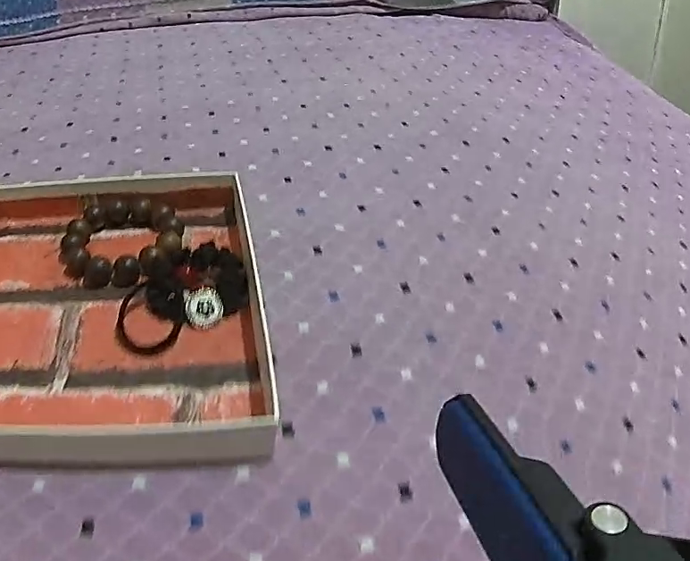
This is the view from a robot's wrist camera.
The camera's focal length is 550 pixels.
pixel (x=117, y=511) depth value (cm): 23.7
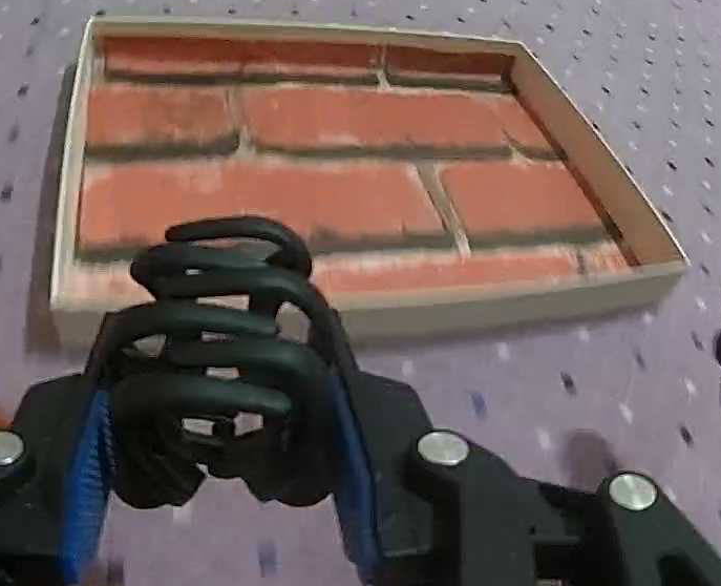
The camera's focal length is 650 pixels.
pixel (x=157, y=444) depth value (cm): 9.9
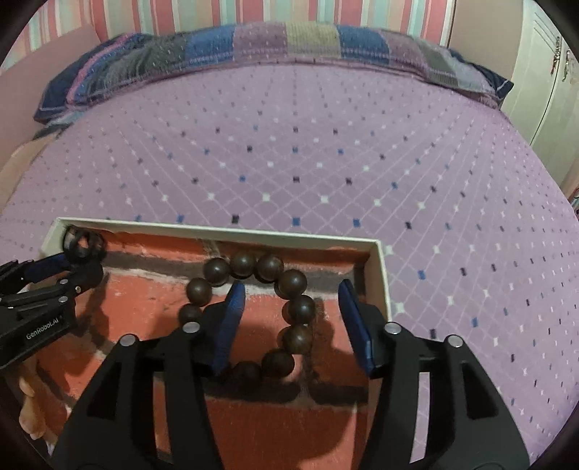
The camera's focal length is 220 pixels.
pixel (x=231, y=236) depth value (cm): 15.1
